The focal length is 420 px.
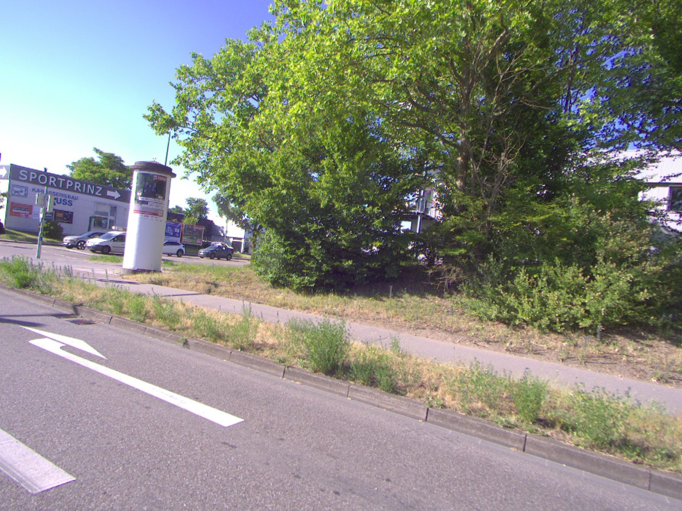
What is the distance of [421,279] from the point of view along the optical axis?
12354 millimetres

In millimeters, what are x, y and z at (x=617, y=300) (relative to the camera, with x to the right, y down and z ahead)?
(5550, 885, 8740)

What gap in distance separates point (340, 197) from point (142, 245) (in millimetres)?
8373

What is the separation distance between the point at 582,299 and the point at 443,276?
3.50 meters

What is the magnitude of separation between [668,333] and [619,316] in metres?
0.90

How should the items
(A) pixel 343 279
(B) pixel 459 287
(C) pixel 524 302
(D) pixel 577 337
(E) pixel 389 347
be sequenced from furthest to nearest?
(A) pixel 343 279, (B) pixel 459 287, (C) pixel 524 302, (D) pixel 577 337, (E) pixel 389 347

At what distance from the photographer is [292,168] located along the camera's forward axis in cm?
1220

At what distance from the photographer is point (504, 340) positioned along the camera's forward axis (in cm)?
845

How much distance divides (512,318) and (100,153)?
2989 inches

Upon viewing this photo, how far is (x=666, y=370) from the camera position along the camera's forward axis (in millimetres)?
7560

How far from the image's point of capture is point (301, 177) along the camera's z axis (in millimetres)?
13346

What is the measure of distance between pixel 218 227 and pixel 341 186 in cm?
6827

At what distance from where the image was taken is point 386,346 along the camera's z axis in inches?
304

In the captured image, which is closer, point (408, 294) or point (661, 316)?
point (661, 316)

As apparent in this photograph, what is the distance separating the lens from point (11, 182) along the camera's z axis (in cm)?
3881

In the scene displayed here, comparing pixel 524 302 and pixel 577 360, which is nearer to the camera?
pixel 577 360

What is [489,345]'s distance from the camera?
28.4 feet

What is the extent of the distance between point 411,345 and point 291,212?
5702 millimetres

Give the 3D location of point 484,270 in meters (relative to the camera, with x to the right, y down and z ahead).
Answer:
(3.42, 0.35, 10.22)

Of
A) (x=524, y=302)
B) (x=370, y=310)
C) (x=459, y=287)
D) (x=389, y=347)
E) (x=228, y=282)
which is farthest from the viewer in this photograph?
(x=228, y=282)

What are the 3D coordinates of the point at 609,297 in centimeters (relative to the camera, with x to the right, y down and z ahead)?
(540, 83, 873)

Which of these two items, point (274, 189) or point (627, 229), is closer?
point (627, 229)

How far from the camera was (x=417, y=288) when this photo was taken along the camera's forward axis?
11.9m
